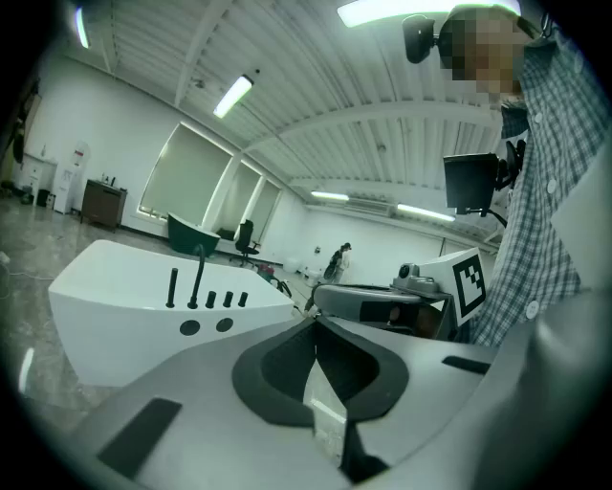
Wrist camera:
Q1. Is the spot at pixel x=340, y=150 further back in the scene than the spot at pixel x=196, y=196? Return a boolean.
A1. False

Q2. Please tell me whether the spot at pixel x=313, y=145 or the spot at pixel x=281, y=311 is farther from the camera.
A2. spot at pixel x=313, y=145

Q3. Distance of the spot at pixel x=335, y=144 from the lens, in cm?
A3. 227

